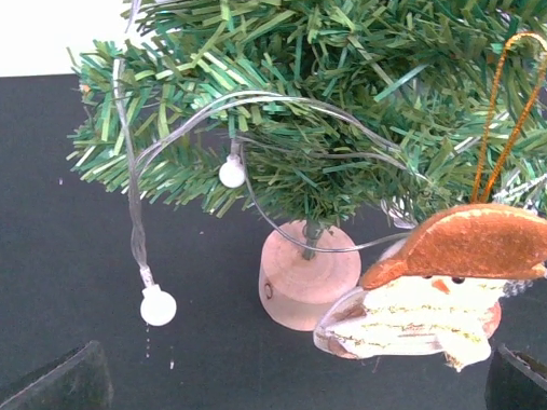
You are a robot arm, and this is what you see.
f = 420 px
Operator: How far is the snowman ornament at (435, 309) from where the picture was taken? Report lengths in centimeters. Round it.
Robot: About 15 cm
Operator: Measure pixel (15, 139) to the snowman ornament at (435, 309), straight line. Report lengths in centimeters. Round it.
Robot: About 48 cm
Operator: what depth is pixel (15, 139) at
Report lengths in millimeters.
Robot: About 474 mm
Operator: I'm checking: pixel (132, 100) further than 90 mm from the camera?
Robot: Yes
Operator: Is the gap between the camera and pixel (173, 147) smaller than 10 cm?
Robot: No
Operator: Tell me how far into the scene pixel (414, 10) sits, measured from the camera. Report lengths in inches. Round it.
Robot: About 6 in
